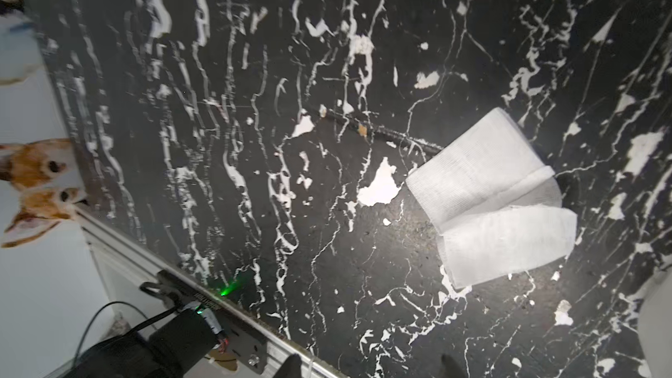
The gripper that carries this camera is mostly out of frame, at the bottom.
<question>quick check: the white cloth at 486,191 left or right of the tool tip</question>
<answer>right</answer>
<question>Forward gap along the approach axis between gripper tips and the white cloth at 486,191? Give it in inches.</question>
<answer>3.8</answer>
